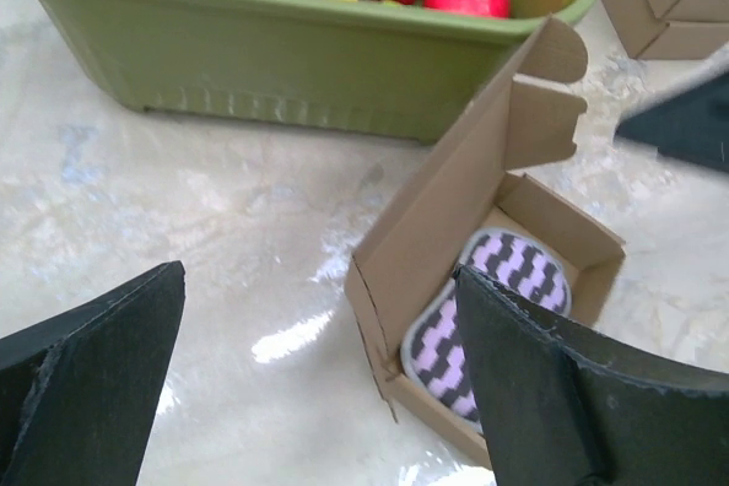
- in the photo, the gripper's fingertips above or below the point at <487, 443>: above
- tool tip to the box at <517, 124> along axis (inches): 7
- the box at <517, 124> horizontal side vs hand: right
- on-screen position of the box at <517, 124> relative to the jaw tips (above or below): above
